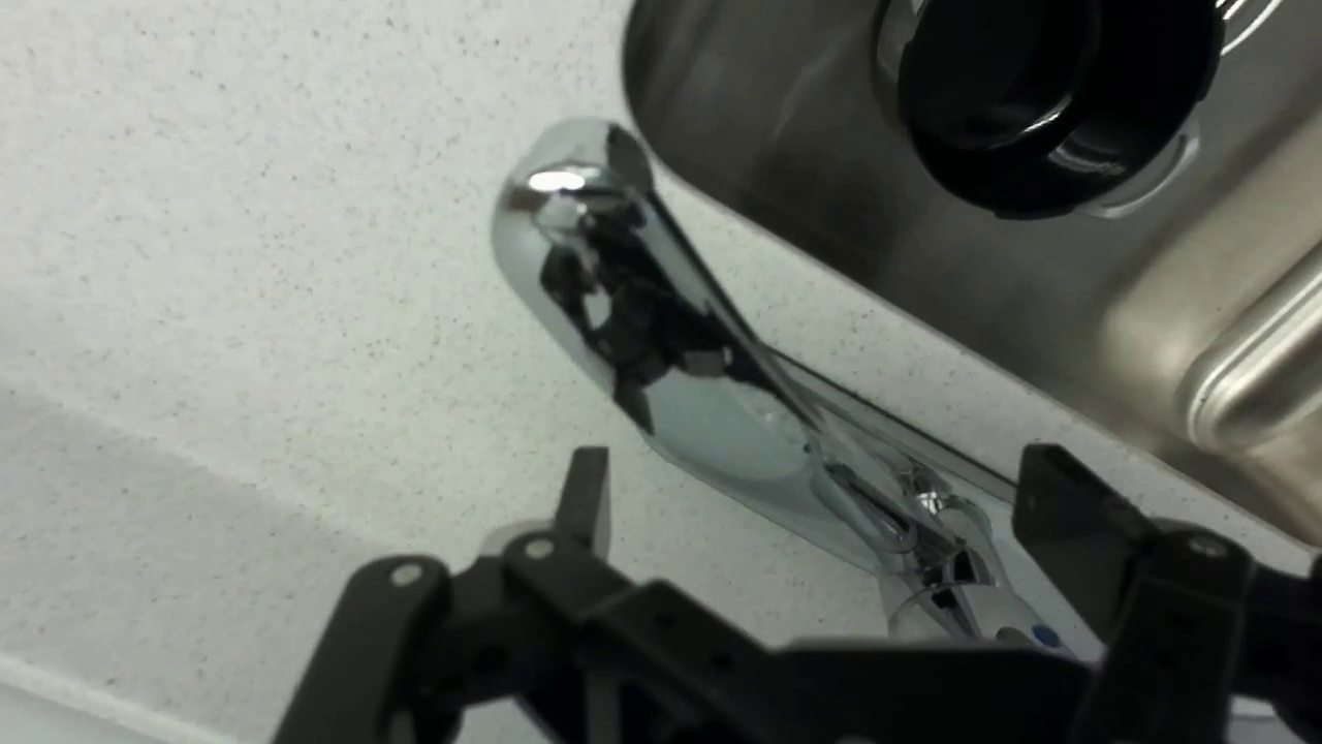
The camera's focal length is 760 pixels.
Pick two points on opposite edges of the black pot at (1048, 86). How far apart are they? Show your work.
Physical size ≈ 11.2 cm
Edge pixels: (898, 109), (1193, 109)
Size in pixels = 1193 - 898 = 295 px
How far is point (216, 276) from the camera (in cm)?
27.9
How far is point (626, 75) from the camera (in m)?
0.240
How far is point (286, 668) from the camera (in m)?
0.272
